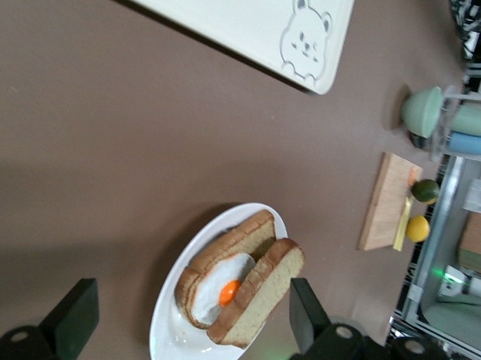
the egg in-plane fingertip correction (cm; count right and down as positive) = 1, 9
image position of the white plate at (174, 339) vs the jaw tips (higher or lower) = lower
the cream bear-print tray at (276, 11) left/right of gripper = right
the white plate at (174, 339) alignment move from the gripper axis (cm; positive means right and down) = -3, 14
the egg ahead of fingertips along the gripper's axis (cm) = 18
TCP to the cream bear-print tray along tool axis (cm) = 22
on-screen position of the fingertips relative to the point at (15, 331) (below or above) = above
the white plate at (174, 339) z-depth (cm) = 34
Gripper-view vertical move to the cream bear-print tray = up
